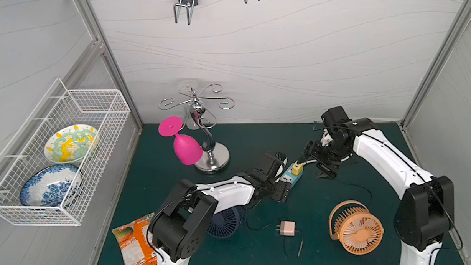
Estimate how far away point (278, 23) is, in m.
0.927
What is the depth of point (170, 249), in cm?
52.2
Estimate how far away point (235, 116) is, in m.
1.227
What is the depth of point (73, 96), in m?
0.779
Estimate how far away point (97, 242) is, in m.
0.952
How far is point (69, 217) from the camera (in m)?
0.572
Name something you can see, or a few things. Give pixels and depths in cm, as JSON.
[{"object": "black orange fan cable", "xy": [361, 186], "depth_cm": 103.5}, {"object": "orange desk fan", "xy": [359, 231], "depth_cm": 82.3}, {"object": "yellow green patterned plate", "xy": [69, 144], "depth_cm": 71.4}, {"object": "chrome glass holder stand", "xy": [215, 156], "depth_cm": 111.9}, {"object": "magenta plastic wine glass", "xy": [187, 150], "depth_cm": 92.7}, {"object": "blue white patterned plate", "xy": [47, 186], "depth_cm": 63.6}]
